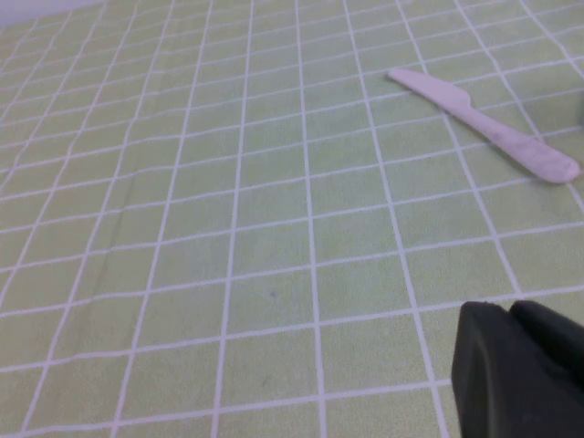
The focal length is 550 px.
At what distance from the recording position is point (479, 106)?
0.384 metres

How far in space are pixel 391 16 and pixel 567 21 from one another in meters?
0.151

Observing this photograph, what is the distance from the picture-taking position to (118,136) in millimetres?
469

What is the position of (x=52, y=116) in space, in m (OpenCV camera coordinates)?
(-0.227, -0.102, 0.527)

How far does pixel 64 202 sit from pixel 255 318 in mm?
204

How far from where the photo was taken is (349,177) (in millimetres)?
360

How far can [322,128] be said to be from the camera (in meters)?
0.409

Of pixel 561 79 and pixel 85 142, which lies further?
pixel 85 142

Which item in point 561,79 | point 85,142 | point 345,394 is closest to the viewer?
point 345,394

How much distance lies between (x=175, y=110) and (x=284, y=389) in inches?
11.79

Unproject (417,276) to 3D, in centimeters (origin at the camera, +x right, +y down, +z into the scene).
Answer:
(6.4, 2.7, 28.7)

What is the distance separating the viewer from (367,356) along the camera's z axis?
0.849 feet

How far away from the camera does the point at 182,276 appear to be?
0.326 metres

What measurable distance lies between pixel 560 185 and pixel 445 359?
131mm

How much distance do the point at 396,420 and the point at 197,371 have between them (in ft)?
0.325

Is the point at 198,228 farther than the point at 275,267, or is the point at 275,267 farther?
the point at 198,228

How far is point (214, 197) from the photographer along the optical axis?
1.232ft

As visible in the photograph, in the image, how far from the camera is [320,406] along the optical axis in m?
0.246

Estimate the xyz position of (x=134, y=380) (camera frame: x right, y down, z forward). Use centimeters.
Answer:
(-7.9, 7.8, 27.8)

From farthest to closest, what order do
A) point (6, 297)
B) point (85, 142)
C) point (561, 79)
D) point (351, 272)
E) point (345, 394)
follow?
point (85, 142)
point (561, 79)
point (6, 297)
point (351, 272)
point (345, 394)

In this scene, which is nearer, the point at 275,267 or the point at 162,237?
the point at 275,267

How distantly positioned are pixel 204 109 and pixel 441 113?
197mm

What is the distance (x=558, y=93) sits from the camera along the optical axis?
375 millimetres
